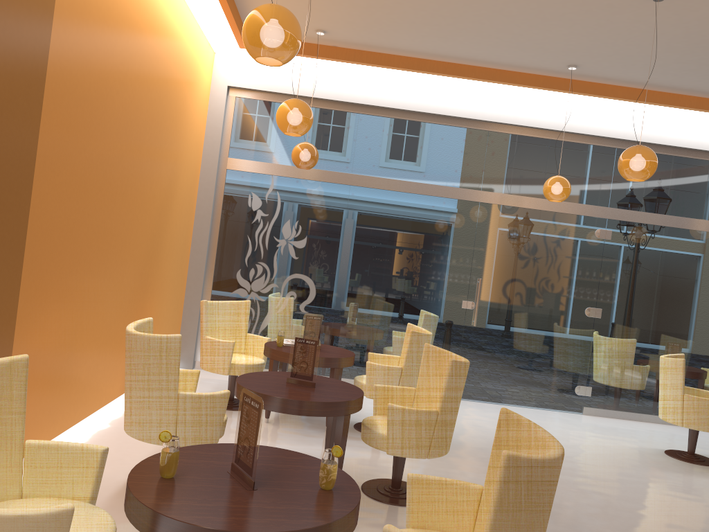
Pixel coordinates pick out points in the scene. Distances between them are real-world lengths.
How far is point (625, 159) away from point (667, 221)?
3.39 meters

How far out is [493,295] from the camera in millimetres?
7722

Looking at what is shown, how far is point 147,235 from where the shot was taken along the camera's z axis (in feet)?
18.7

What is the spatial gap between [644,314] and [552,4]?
426 cm

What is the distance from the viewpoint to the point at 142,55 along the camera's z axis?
4.99 metres

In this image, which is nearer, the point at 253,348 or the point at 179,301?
the point at 253,348

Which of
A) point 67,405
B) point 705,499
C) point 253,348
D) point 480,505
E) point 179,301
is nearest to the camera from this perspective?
point 480,505

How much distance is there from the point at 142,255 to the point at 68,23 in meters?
2.41

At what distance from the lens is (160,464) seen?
2.26 meters

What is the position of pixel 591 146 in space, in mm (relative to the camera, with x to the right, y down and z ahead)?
(2991, -1507, 7745)

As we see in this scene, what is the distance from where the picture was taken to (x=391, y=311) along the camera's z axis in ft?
25.2

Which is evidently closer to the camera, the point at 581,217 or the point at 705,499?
the point at 705,499

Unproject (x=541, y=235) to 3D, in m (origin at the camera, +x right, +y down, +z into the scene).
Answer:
(2.36, -0.39, 7.74)

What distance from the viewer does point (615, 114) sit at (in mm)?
7662

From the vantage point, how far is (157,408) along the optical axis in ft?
11.7

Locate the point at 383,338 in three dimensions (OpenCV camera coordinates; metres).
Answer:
(0.36, 0.91, 7.68)

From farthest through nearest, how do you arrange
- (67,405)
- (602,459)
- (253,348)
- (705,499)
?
(253,348)
(602,459)
(705,499)
(67,405)

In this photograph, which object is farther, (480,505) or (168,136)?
(168,136)

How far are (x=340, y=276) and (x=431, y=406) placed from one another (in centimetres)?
336

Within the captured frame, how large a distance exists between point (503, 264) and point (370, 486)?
4.15 m

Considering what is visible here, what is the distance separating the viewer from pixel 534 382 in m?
7.75

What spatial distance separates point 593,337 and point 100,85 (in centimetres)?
632

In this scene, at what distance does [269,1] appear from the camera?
19.9 feet
